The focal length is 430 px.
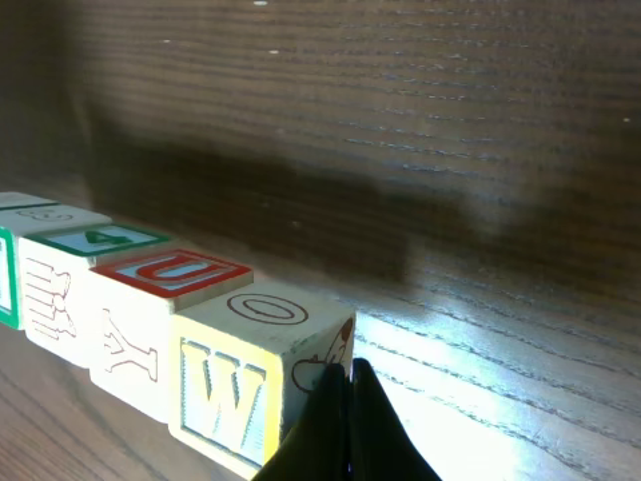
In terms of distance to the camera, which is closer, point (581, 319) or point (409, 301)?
point (581, 319)

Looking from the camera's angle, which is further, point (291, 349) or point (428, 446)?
point (428, 446)

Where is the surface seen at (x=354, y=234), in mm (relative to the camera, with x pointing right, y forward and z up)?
(11, 140, 2)

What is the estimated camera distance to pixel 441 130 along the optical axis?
0.405ft

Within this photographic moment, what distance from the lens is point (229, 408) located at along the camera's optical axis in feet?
0.288

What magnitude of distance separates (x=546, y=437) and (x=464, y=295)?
0.046m

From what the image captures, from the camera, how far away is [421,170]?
0.418ft

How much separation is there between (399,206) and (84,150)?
147 millimetres

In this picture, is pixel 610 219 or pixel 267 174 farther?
pixel 267 174

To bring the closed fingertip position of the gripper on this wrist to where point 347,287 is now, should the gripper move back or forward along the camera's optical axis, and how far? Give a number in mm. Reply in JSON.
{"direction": "forward", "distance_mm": 48}

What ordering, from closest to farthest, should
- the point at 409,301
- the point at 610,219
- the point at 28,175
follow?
1. the point at 610,219
2. the point at 409,301
3. the point at 28,175

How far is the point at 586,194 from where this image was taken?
108 mm

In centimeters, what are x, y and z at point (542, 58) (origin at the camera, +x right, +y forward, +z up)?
(5.8, 10.9, 4.7)

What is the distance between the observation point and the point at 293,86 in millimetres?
144

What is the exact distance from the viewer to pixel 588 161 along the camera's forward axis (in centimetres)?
10.7

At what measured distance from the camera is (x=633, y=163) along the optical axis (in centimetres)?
10.3

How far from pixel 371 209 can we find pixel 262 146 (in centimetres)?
4.6

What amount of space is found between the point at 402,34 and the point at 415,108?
0.022m

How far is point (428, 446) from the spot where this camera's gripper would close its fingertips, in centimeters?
6.0

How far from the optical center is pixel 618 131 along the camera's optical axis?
104mm

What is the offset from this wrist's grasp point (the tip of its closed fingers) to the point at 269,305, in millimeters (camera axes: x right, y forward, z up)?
(-15, 6, 19)

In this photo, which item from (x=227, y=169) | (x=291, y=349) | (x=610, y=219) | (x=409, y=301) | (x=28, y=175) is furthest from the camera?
(x=28, y=175)

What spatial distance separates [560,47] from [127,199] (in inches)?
6.54

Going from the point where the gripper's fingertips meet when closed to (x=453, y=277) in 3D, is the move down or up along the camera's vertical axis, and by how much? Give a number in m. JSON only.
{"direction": "up", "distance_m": 0.024}

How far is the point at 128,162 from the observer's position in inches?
7.21

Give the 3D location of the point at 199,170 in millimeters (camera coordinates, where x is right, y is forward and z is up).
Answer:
(-46, 166, 27)

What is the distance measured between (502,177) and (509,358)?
0.169ft
